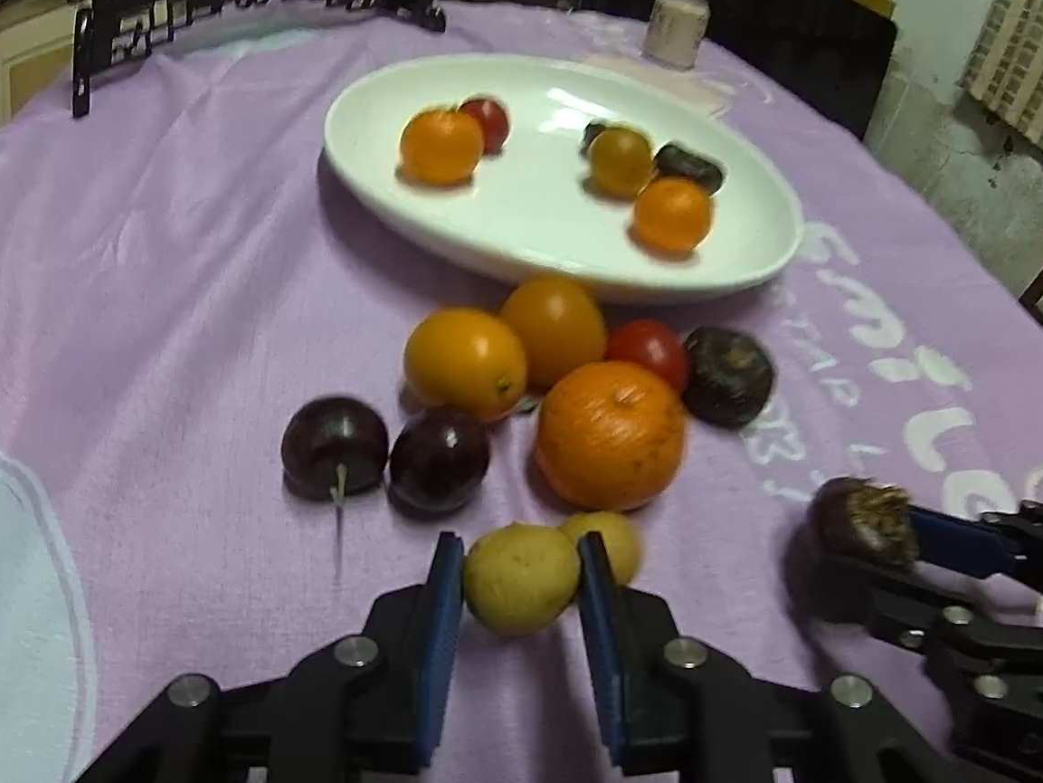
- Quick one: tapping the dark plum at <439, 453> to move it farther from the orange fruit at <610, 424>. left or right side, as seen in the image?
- right
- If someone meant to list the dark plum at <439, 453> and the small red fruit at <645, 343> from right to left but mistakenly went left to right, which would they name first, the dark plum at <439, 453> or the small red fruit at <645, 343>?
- the dark plum
